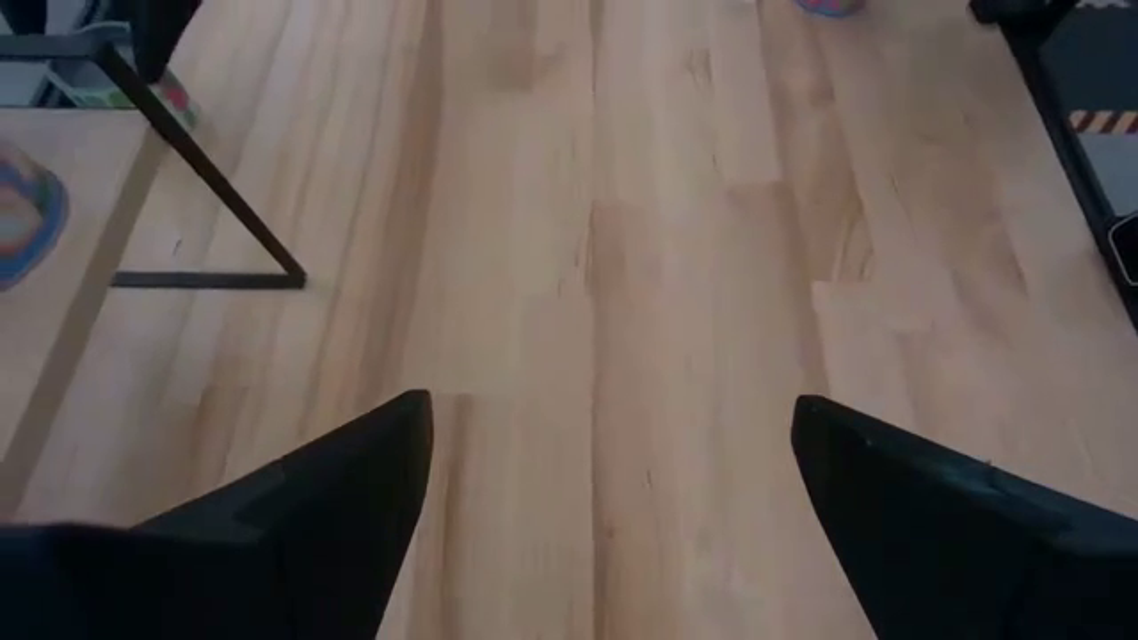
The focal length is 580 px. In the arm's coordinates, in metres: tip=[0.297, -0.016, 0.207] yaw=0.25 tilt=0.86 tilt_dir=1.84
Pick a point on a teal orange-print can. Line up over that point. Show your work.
Teal orange-print can: pixel (32, 194)
Spot straight below the gripper: (601, 566)
Error right in the picture ≈ -0.199 m
Error up in the picture ≈ 0.098 m
Picture right, in the arm's axes = (cos(yaw), sin(yaw)) = (cos(0.25), sin(0.25)) = (0.969, 0.247)
Picture up, in the arm's axes = (-sin(yaw), cos(yaw)) = (-0.247, 0.969)
Move = error right · picture right + error up · picture up = -0.199 · (0.969, 0.247) + 0.098 · (-0.247, 0.969) = (-0.217, 0.046) m
Target = tip + move = (0.297, -0.016) + (-0.217, 0.046) = (0.080, 0.030) m
Length of the move = √((-0.217)² + 0.046²) = 0.222 m
Lined up before the move (within 0.02 m)? 0.222 ≥ 0.02, so no
